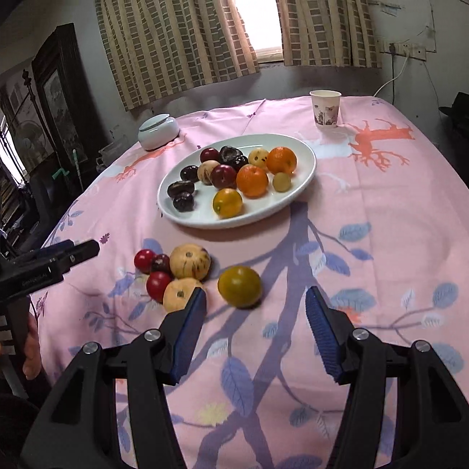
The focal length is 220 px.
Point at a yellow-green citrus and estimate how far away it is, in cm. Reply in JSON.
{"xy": [239, 287], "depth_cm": 19.1}
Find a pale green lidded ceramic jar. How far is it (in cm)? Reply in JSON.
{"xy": [158, 133], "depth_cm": 57.2}
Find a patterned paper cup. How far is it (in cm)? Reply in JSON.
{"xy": [325, 108], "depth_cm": 41.2}
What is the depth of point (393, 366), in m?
0.061
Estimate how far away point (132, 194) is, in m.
0.425
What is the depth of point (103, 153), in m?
0.983
